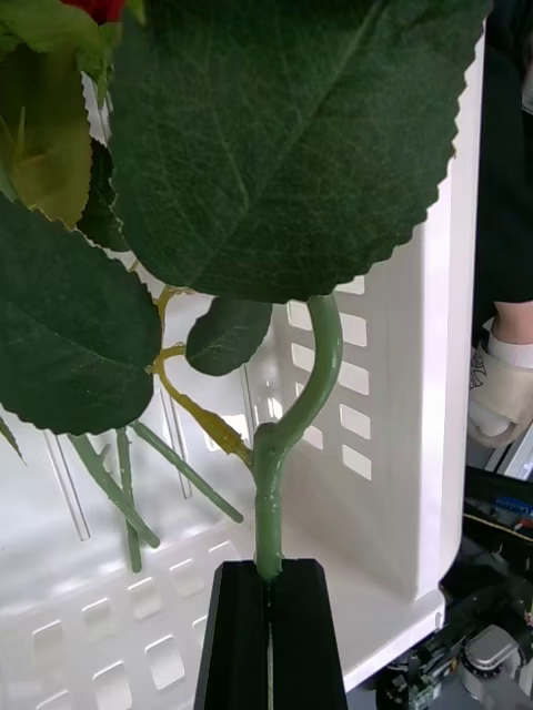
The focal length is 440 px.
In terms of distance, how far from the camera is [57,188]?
12.3 centimetres

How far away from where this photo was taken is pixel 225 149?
6.6 cm

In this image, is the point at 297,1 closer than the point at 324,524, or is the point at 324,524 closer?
the point at 297,1

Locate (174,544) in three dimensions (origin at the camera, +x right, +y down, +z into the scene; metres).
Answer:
(-0.052, 0.114, 0.262)

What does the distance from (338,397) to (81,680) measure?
0.187m

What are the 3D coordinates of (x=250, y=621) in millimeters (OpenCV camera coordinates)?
(-2, 52, 84)

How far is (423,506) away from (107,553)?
173 mm

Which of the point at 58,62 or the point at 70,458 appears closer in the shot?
the point at 58,62

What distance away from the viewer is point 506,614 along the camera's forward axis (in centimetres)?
176.7

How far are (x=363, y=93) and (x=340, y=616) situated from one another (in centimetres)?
23.4

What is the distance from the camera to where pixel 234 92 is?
62mm

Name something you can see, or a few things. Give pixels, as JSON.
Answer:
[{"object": "red flowers", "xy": [323, 366]}]

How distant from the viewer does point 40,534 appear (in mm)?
224

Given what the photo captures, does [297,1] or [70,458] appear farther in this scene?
[70,458]

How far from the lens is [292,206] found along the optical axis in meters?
0.069

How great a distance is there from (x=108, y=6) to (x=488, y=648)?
2.156 metres

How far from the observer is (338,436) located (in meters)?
0.239

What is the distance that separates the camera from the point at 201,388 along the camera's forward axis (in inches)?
9.67
